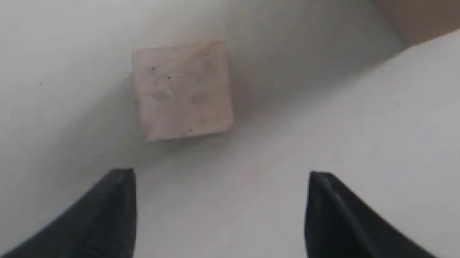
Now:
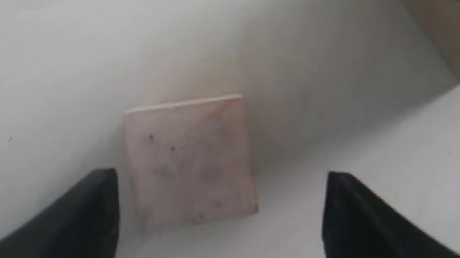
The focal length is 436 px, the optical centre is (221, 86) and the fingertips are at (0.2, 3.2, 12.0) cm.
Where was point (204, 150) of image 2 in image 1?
[194, 80]
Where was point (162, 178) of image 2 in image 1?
[161, 101]
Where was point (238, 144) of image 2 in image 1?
[220, 76]
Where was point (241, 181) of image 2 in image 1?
[222, 104]
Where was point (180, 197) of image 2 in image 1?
[174, 115]
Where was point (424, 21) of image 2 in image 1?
out of view
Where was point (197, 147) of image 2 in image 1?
[188, 77]
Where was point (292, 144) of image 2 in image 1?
[267, 93]
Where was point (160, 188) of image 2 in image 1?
[159, 108]
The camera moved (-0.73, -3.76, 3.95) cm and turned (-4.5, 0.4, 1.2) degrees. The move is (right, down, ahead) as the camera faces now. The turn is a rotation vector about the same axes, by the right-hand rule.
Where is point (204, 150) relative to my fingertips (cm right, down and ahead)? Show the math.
In image 1: (194, 80)
Lens distortion: small
Without the rotation = (194, 80) rotated by (4.5, -0.4, -1.2) degrees = (190, 46)
Shift in y = 46 - 150 = -104 px
Pixels from centre = 46 - 86 = -40 px
Depth = (focal length * move down - pixels from centre * move ahead) / shift = (436 * (-3.76) - (-40) * 3.95) / (-104) = (-1639.36 - (-158)) / (-104) = -1481.36 / (-104) = 14.2 cm
Right of the camera = (x - centre x) * depth / focal length = (204 - 221) * 14.2 / 436 = -0.6 cm
Down from the camera = (y - centre y) * depth / focal length = (150 - 86) * 14.2 / 436 = 2.1 cm
From the fingertips = (right, down, depth) - fingertips = (-0.6, 2.1, 14.2) - (0.2, 3.2, 12.0) = (-0.8, -1.1, 2.2) cm
Between the fingers? no
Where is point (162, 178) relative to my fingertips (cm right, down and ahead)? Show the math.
In image 1: (161, 101)
Lens distortion: small
Without the rotation = (161, 101) rotated by (4.5, -0.4, -1.2) degrees = (158, 68)
Shift in y = 68 - 178 = -110 px
Pixels from centre = 68 - 86 = -18 px
Depth = (focal length * move down - pixels from centre * move ahead) / shift = (436 * (-3.76) - (-18) * 3.95) / (-110) = (-1639.36 - (-71.1)) / (-110) = -1568.26 / (-110) = 14.3 cm
Right of the camera = (x - centre x) * depth / focal length = (162 - 221) * 14.3 / 436 = -1.9 cm
Down from the camera = (y - centre y) * depth / focal length = (178 - 86) * 14.3 / 436 = 3.0 cm
From the fingertips = (right, down, depth) - fingertips = (-1.9, 3.0, 14.3) - (0.2, 3.2, 12.0) = (-2.1, -0.2, 2.3) cm
Between the fingers? no
